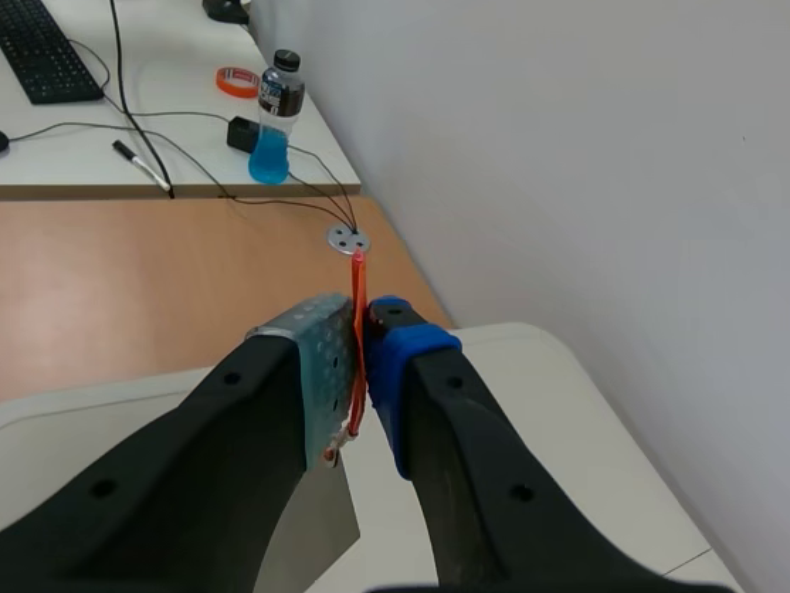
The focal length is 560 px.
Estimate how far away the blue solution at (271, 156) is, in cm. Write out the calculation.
True size ≈ 9.4 cm
Endpoints: (263, 182), (280, 131)
Size in the image = √((280 - 263)² + (182 - 131)²) = 54 px
Distance = focal length × true size / size in the image = 560 × 9.4 / 54 = 97.5 cm
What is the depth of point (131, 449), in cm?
7.0
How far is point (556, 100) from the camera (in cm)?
67.0
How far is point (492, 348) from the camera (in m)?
0.581
